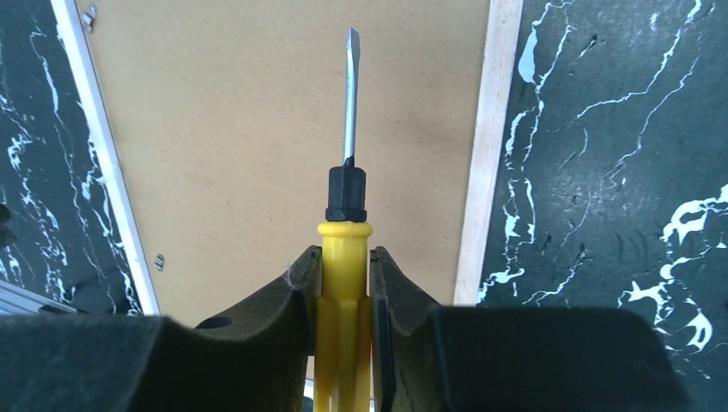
How far is the spot at pixel (x=497, y=96) from me, looking through this camera? Tell me briefly.
I'd estimate 20.5 cm.
What's the camera depth reading for the spot at pixel (x=424, y=72)? Tell me briefly.
21.4 cm.
Next, the distance between the spot at pixel (x=679, y=292) and the spot at pixel (x=357, y=159). Tell me briefly.
Just about 21.2 cm.
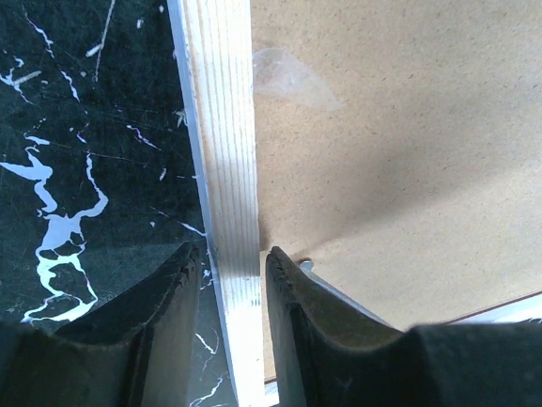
How far is the spot at pixel (x=354, y=231) from me, looking through this camera? Tell me briefly.
I'd estimate 16.6 cm.
What's the camera depth reading for the spot at pixel (x=109, y=54)? Tell me briefly.
9.9 cm.
Next, the distance between the spot at pixel (x=354, y=231) and the spot at pixel (x=109, y=54). Tell me briefly.
Just about 11.1 cm.
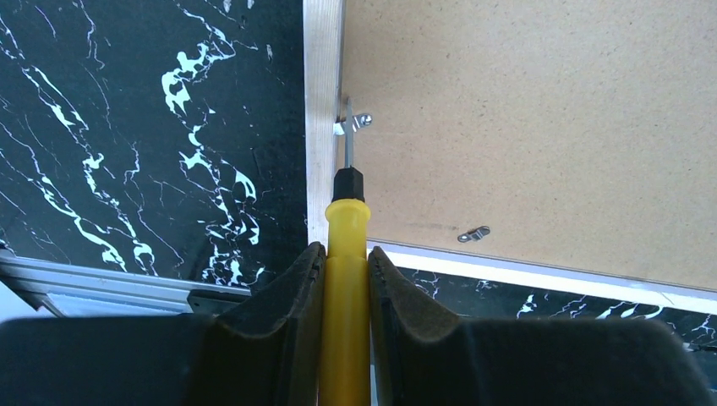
How far is the spot at pixel (x=276, y=85) from me, looking through this camera? Tell me briefly.
I'd estimate 20.3 cm.
What's the camera depth reading for the spot at pixel (x=259, y=90)? Tell me briefly.
20.7 cm.
Next, the distance between the spot at pixel (x=276, y=85) and the spot at pixel (x=611, y=259). Tell me briefly.
Just about 24.4 cm.
